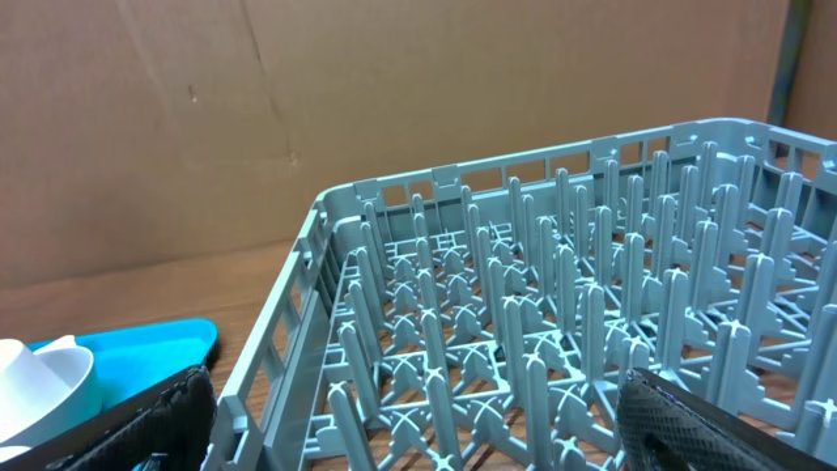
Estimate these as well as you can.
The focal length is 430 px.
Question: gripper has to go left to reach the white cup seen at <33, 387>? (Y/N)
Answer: Y

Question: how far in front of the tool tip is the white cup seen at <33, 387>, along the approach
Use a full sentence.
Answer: The axial distance from the jaws to the white cup seen at <33, 387> is 0.177 m.

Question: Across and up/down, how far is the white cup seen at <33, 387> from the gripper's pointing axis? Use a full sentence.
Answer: To line the gripper up with the white cup seen at <33, 387> in its own frame, it should move 0.301 m left and 0.176 m down.

